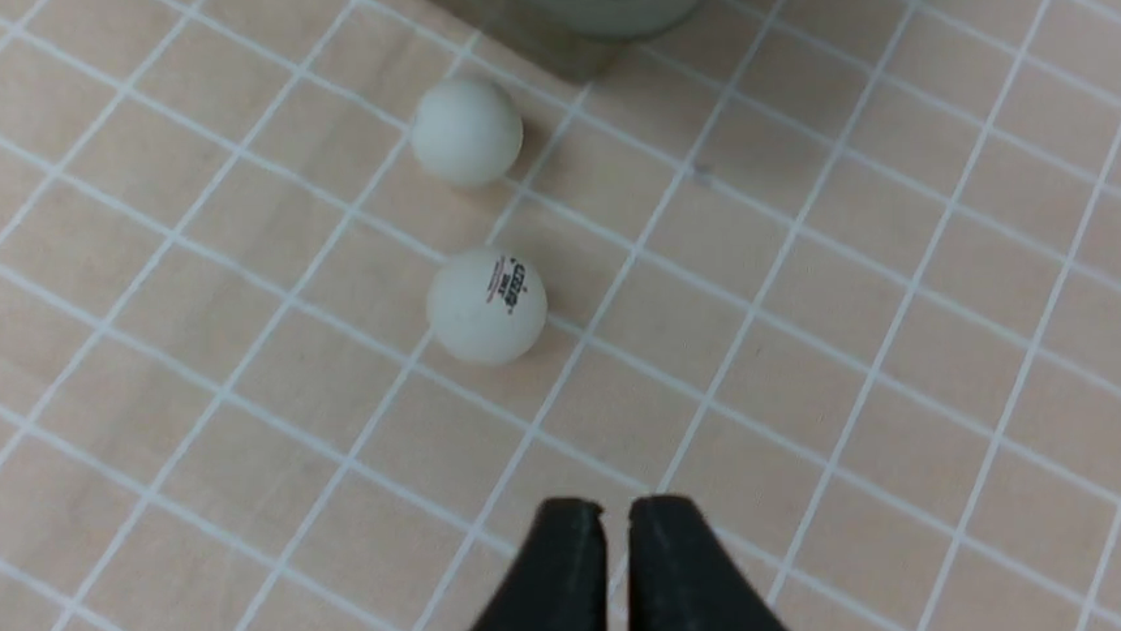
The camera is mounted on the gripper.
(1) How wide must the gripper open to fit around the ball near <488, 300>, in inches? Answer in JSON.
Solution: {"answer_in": 1.6}
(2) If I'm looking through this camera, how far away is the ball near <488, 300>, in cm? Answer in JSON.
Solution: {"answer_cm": 38.9}
